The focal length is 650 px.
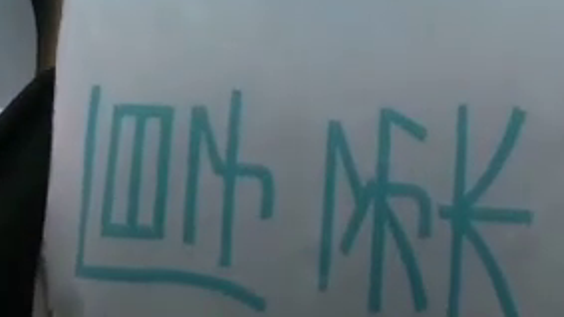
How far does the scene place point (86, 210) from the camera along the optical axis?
0.075m

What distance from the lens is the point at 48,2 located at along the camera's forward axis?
14.6 cm

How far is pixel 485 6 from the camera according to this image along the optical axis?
7.3cm

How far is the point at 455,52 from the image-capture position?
7.3cm

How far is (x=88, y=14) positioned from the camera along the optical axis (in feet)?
0.251

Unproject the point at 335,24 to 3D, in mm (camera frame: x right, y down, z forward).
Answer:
(6, -15, 74)

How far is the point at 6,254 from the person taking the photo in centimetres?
8.2

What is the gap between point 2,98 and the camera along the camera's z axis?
12.9 cm

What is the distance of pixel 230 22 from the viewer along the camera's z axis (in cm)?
7.5

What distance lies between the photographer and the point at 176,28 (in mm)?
75
